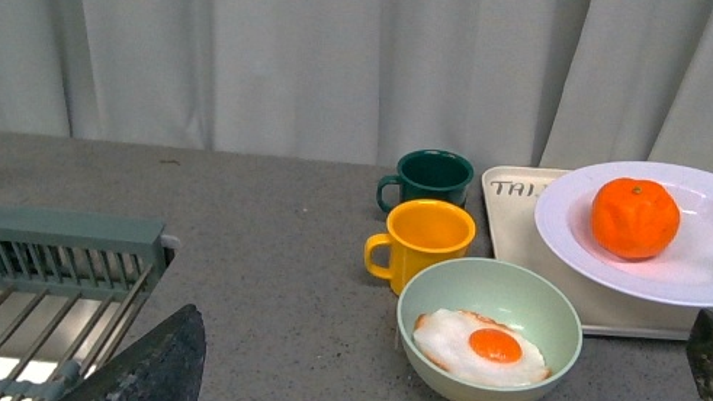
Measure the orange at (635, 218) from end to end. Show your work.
Physical size ≈ 7.0 cm
Edge pixels: (635, 180), (635, 259)
Apparent size = 259 − 180 = 79 px
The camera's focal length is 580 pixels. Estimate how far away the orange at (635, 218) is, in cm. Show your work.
Distance = focal length × physical size / apparent size = 580 × 7.0 / 79 = 51.4 cm
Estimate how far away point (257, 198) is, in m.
0.650
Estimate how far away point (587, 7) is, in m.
0.609
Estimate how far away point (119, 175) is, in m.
0.680
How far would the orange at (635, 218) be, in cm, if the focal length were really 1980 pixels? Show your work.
Distance = focal length × physical size / apparent size = 1980 × 7.0 / 79 = 175.4 cm
